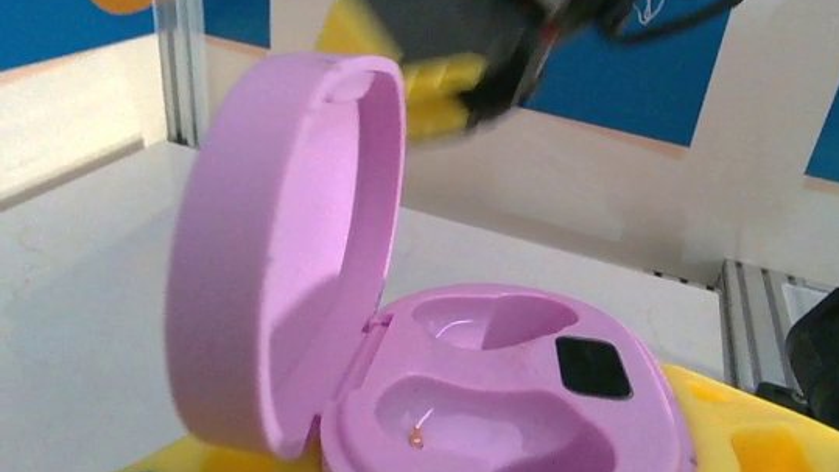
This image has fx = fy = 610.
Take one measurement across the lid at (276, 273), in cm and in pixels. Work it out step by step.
Actual size ~ 3.8 cm
Opposite edges: (244, 447), (317, 55)
Apparent size = sqrt((317 - 244)**2 + (447 - 55)**2) = 399 px
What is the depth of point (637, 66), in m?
0.665
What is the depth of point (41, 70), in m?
0.632
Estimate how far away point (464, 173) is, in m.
0.775
